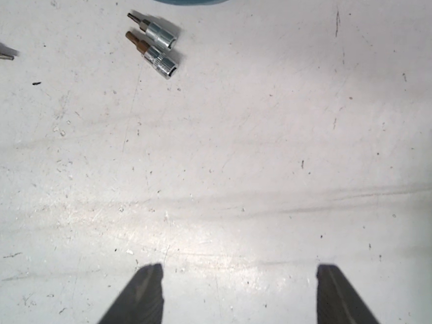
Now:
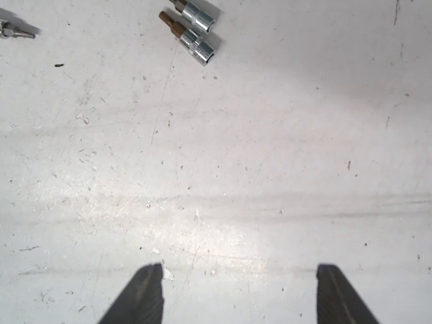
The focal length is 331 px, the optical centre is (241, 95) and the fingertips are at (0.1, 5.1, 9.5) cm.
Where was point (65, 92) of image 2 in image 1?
[42, 108]
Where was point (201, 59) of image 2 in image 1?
[164, 73]
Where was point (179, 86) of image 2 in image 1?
[147, 98]
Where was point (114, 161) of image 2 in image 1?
[88, 170]
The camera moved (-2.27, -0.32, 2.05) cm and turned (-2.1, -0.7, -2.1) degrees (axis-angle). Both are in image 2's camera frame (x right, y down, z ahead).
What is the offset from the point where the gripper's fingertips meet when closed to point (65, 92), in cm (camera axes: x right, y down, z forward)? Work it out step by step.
Match in image 1: (42, 108)
Lens distortion: small
Without the rotation = (42, 108) rotated by (2.1, 0.7, 2.1) degrees = (47, 89)
Shift in x = 47 − 65 = -18 px
Pixels from centre = 47 − 241 = -194 px
Depth = (focal length × move right − pixels from centre × move ahead) ÷ shift = (331 × (-2.27) − (-194) × 2.05) ÷ (-18) = (-751.37 − (-397.7)) ÷ (-18) = -353.67 ÷ (-18) = 19.6 cm
Right of the camera = (x − centre x) × depth ÷ focal length = (65 − 241) × 19.6 ÷ 331 = -10.4 cm
Down from the camera = (y − centre y) × depth ÷ focal length = (92 − 95) × 19.6 ÷ 331 = -0.2 cm
From the fingertips = (right, down, depth) − fingertips = (-10.4, -0.2, 19.6) − (0.1, 5.1, 9.5) = (-10.5, -5.3, 10.1) cm
Would closing now pinch that exact spot? no
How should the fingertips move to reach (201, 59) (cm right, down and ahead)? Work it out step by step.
Match in image 1: (164, 73)
Lens distortion: small
Without the rotation = (164, 73) rotated by (2.1, 0.7, 2.1) degrees = (169, 58)
Shift in x = 169 − 201 = -32 px
Pixels from centre = 169 − 241 = -72 px
Depth = (focal length × move right − pixels from centre × move ahead) ÷ shift = (331 × (-2.27) − (-72) × 2.05) ÷ (-32) = (-751.37 − (-147.6)) ÷ (-32) = -603.77 ÷ (-32) = 18.9 cm
Right of the camera ≈ -2.2 cm
Down from the camera ≈ -1.9 cm
From the fingertips = (right, down, depth) − fingertips = (-2.2, -1.9, 18.9) − (0.1, 5.1, 9.5) = (-2.3, -7.0, 9.4) cm
Would closing now pinch that exact spot? no
